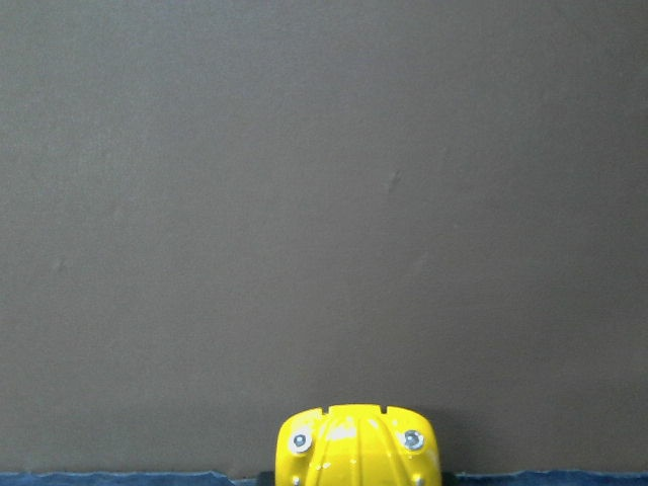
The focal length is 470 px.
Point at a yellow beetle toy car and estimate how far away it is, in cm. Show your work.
Position in the image: (342, 444)
Edges: (277, 444), (435, 444)
Size in the image = 435 − 277 = 158 px
Real size ≈ 4.4 cm
Distance = focal length × real size / size in the image = 470 × 4.4 / 158 = 13.1 cm
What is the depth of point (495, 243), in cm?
16.6
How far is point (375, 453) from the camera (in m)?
0.124
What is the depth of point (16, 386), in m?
0.176
